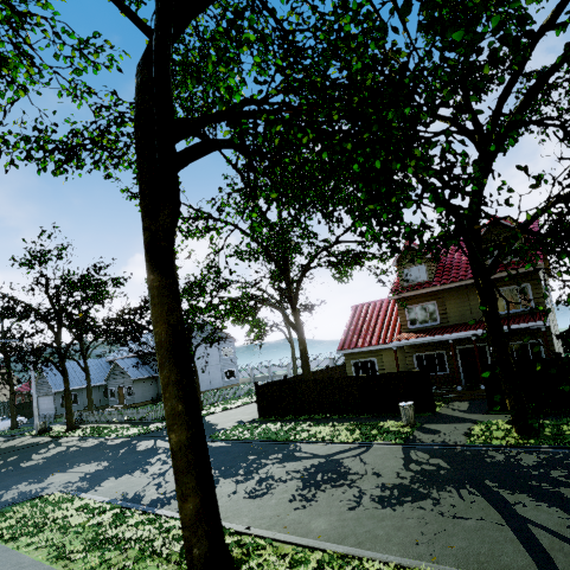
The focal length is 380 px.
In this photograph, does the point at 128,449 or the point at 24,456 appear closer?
the point at 128,449

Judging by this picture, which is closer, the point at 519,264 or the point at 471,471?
the point at 471,471

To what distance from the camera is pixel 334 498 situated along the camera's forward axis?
9.71m

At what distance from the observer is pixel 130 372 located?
45861 millimetres

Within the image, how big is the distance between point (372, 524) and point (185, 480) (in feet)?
13.9

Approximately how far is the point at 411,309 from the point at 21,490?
2136cm

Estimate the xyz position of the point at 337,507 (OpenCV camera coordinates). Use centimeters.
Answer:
(134, 564, 911)

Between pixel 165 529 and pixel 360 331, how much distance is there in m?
19.7

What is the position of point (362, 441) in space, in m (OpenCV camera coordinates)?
(3.18, 6.42, 14.85)

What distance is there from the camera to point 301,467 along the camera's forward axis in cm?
1280

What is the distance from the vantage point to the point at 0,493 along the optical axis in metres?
16.2

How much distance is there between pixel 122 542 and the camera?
9.23 m

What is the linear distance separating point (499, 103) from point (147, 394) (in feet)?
150

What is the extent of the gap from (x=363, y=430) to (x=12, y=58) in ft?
65.2

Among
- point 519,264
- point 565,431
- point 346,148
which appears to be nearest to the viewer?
point 346,148

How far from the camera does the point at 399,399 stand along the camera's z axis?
1828 cm

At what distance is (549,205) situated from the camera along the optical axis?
1170 centimetres

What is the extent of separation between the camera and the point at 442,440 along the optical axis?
1308cm

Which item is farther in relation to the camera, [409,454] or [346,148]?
[409,454]

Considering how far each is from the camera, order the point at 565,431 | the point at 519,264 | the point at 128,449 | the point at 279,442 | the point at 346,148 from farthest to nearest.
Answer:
the point at 128,449 > the point at 519,264 > the point at 279,442 > the point at 565,431 > the point at 346,148

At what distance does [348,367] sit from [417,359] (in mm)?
5532

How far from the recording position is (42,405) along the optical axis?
161 ft

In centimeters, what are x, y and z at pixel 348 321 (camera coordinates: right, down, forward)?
(501, 292, 2860)
